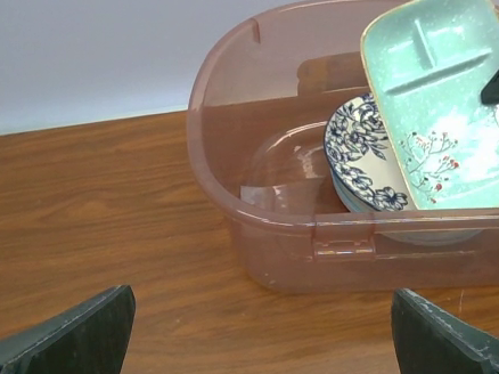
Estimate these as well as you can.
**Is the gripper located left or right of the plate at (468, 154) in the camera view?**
left

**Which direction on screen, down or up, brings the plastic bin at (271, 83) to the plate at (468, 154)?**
down

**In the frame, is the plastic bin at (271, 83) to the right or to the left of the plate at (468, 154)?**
left

